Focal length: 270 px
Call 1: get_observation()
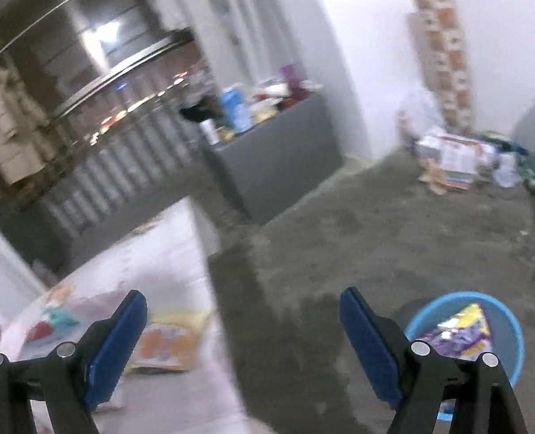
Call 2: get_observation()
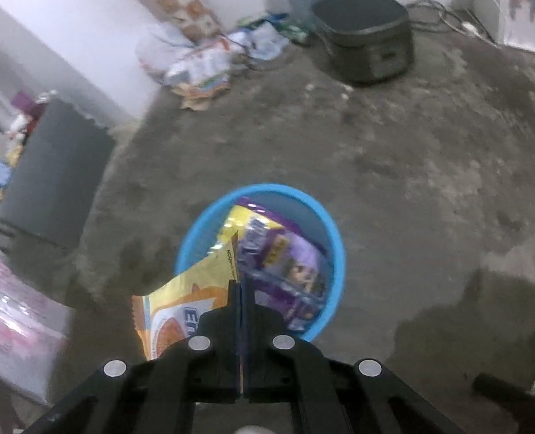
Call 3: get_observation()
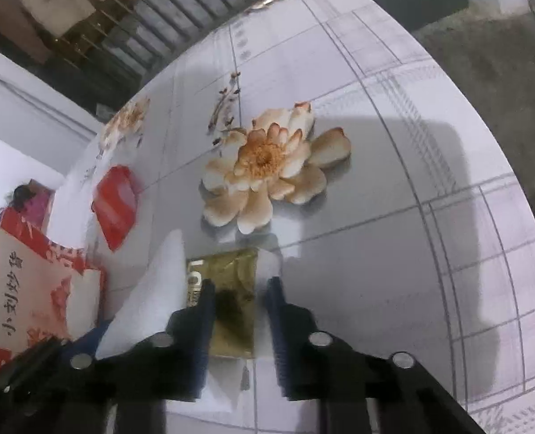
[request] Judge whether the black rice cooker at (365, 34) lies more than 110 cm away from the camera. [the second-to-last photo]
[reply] No
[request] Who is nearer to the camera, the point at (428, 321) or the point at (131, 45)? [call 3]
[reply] I'd say the point at (428, 321).
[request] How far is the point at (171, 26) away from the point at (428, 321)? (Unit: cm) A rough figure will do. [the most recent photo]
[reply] Straight line: 265 cm.
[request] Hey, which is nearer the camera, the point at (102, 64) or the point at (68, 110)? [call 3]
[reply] Looks like the point at (68, 110).
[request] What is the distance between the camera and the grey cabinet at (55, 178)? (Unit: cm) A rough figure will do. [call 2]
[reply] 85 cm or so.
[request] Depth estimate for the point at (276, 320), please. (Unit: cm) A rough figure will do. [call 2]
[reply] 10 cm from the camera.
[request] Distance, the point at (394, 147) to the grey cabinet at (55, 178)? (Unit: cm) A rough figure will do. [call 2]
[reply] I get 118 cm.
